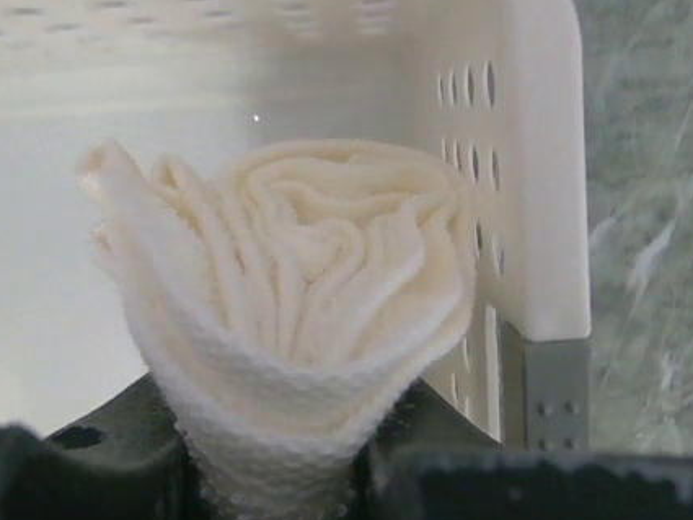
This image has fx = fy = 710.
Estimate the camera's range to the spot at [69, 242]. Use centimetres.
19.3cm

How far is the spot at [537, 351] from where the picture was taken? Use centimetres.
11.4cm

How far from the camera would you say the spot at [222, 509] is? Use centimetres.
8.1cm

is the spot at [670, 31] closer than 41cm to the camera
yes

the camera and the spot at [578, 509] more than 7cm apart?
no

